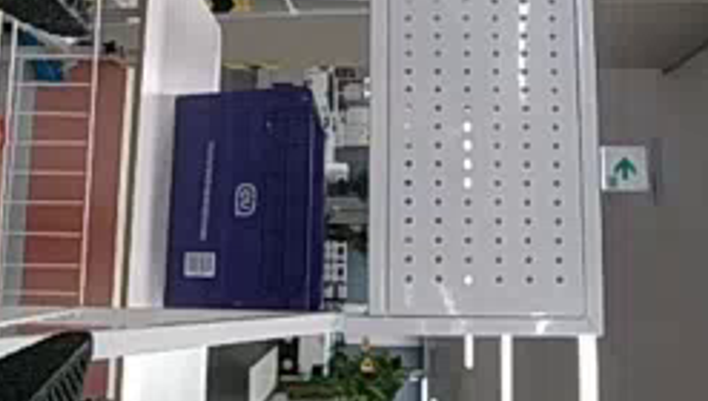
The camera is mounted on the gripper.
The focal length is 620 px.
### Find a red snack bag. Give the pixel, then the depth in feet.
Not in view

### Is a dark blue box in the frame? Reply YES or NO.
YES

